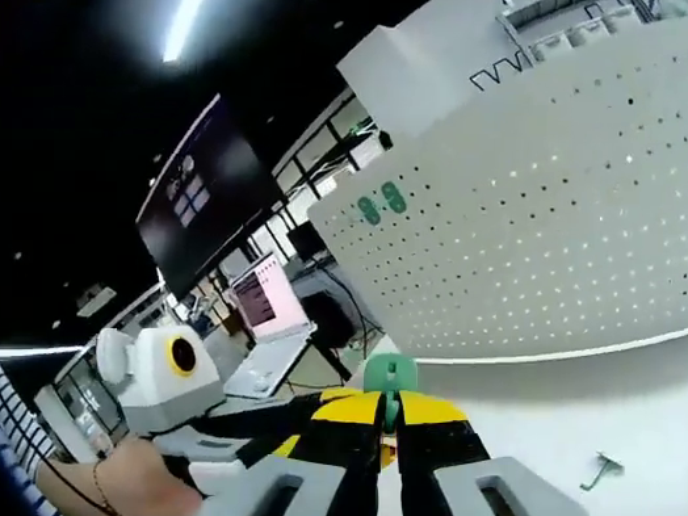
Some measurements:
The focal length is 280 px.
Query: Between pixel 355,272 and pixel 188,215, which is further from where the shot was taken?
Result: Pixel 188,215.
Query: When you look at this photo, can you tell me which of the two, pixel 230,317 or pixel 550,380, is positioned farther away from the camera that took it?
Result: Pixel 230,317.
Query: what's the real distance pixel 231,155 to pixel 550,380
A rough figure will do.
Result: Around 767 mm.
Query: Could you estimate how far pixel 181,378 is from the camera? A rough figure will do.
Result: Around 142 mm.
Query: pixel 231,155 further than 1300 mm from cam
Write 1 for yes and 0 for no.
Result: 0
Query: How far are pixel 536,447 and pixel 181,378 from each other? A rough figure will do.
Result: Around 367 mm.
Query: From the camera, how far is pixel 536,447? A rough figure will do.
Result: Around 213 mm.
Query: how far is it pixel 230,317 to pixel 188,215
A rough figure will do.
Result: Around 4626 mm.
